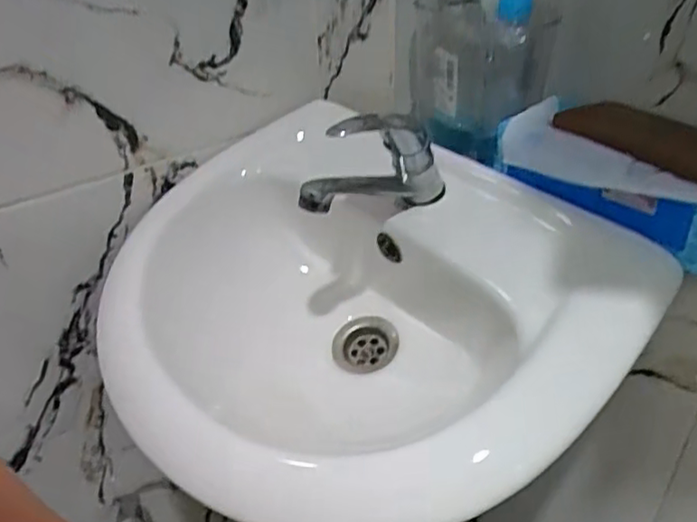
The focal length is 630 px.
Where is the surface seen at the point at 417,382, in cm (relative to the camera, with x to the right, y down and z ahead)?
(5.5, 9.8, 50.7)

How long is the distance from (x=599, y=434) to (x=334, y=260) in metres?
0.289

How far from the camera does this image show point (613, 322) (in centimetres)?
37.7

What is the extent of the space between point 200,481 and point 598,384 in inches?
9.83

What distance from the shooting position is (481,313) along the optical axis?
21.65 inches

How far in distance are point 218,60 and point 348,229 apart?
0.196 m

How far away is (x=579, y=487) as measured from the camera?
2.001ft

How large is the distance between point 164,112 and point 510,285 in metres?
0.359

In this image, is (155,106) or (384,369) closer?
(384,369)

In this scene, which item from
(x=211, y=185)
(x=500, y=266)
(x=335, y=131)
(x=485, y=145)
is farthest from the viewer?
(x=211, y=185)

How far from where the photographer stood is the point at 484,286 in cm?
52.8

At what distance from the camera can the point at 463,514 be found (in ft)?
1.144

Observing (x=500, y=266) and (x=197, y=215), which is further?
(x=197, y=215)

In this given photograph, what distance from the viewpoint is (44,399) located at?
2.061ft

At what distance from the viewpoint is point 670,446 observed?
0.511m

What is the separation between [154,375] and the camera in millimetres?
446

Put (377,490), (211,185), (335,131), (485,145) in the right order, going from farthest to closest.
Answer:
(211,185), (485,145), (335,131), (377,490)

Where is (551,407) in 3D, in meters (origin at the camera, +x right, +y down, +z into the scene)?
(0.116, 0.084, 0.357)

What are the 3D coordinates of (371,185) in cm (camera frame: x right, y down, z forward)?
(1.7, -5.7, 48.0)

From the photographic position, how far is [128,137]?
56.8 centimetres

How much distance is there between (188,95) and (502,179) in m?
0.303

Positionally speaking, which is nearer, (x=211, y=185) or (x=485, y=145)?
(x=485, y=145)

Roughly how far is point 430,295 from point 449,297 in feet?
0.056
